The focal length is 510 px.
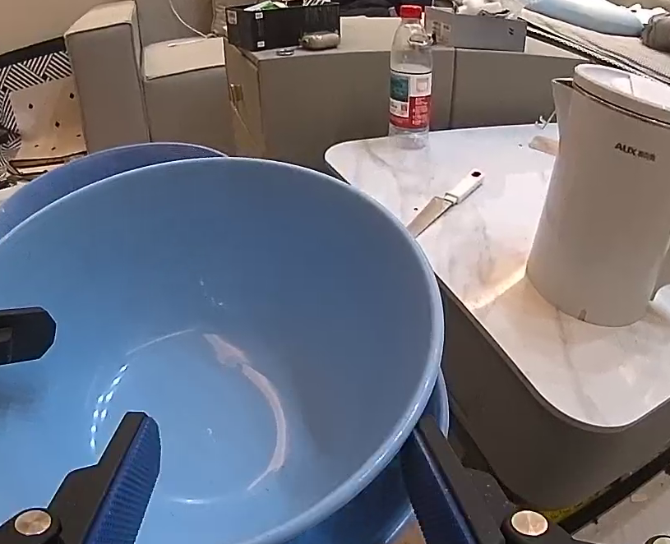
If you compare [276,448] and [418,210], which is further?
[418,210]

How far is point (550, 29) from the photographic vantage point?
57.42 inches

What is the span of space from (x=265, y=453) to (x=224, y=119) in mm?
1313

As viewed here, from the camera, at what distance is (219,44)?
1479 mm

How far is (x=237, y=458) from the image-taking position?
182 mm

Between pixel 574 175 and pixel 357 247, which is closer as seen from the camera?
pixel 357 247

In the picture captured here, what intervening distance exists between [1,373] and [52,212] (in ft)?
0.228

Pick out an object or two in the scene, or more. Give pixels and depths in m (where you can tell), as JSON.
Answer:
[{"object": "knife", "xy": [444, 204], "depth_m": 0.620}, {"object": "low white marble table", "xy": [501, 241], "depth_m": 0.566}, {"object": "water bottle", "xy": [411, 80]}, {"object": "white kettle", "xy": [625, 200], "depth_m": 0.385}]

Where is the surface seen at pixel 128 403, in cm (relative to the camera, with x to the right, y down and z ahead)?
(-8.5, 5.5, 19.2)

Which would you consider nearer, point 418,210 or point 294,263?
point 294,263

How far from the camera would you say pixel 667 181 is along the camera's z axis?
14.20 inches

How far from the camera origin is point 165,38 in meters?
1.687

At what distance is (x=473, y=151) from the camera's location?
2.567ft

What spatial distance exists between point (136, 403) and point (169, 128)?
1285 millimetres

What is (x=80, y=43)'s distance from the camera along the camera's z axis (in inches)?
42.68

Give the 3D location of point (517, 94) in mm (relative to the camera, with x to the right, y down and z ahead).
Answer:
(368, -351, 913)

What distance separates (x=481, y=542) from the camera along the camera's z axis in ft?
0.232

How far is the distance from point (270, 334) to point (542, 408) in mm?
276
